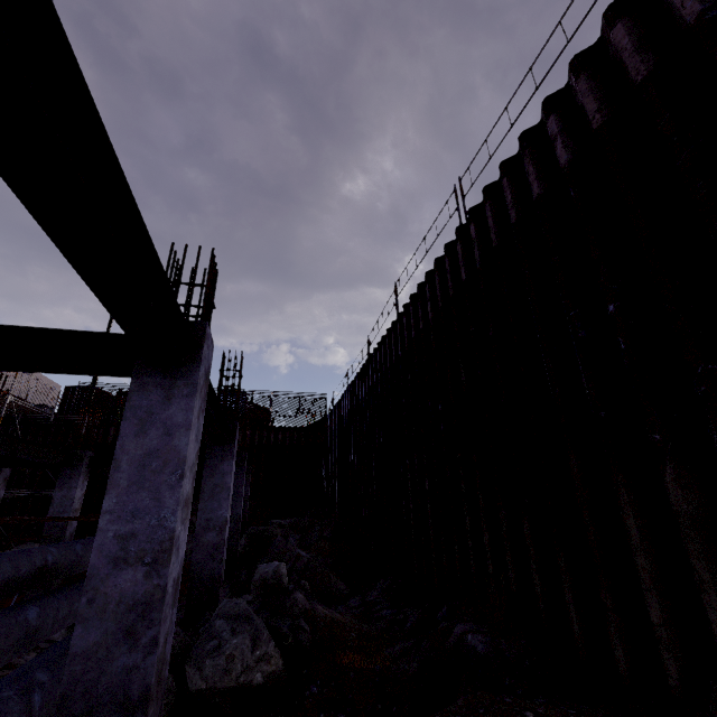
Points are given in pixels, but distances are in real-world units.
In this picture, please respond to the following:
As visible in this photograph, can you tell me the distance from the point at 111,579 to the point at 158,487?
2.39ft

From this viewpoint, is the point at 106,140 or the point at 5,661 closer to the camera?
the point at 106,140

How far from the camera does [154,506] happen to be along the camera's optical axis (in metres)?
3.13

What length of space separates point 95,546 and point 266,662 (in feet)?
8.73

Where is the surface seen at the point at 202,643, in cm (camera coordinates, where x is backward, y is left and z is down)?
(-425, 185, 338)

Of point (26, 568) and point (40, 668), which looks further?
point (26, 568)

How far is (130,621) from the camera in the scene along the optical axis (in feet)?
9.22

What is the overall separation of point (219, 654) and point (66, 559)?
16.7 feet

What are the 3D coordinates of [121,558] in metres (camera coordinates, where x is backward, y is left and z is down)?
(-2.94, 1.94, 1.64)

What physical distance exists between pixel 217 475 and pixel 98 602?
5176mm

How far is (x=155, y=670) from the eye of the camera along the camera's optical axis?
2770 mm

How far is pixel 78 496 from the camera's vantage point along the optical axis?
11406 millimetres

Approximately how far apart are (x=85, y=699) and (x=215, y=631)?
206 cm

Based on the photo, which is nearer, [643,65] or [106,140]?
[106,140]

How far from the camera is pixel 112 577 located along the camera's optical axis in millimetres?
2883

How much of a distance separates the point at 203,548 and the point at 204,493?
105 cm

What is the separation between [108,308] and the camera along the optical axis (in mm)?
2576

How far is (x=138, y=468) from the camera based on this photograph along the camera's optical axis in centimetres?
321

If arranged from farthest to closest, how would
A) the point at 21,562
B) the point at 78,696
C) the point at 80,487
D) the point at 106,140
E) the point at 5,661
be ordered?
the point at 80,487 → the point at 21,562 → the point at 5,661 → the point at 78,696 → the point at 106,140

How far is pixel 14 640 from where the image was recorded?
4.73m

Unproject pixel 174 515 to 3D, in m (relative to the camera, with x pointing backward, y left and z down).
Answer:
(-3.14, 1.61, 1.38)

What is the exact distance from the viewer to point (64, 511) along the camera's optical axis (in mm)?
10969

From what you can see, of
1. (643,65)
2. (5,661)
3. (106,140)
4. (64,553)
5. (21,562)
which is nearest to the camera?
(106,140)
